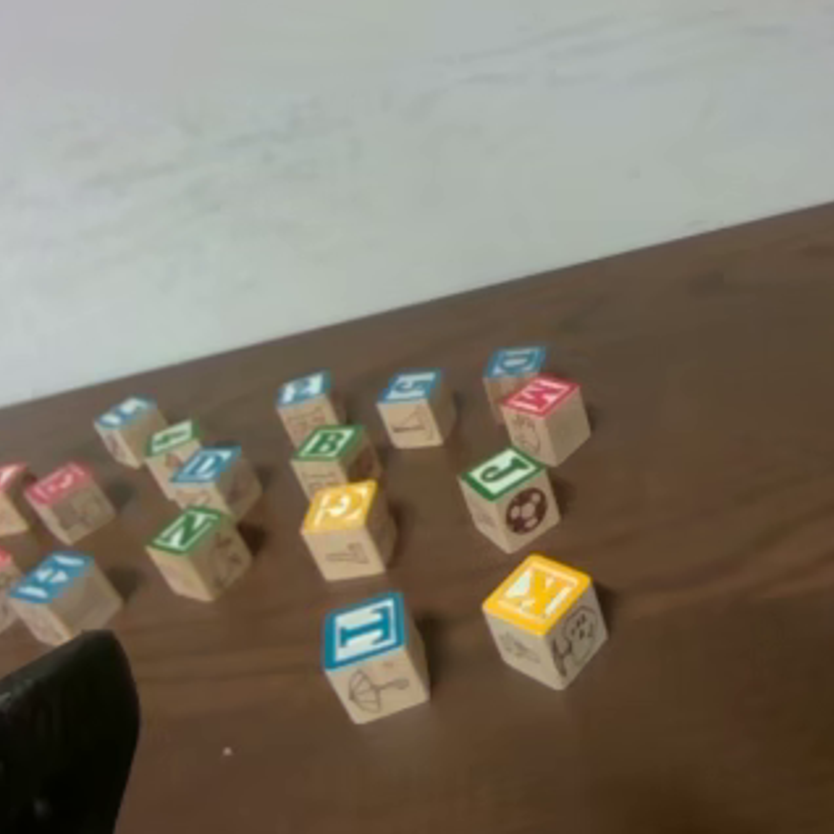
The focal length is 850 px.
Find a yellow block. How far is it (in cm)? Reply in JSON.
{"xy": [541, 591], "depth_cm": 30.1}
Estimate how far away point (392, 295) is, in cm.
63.1
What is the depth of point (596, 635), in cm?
30.9
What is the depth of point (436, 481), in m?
0.430
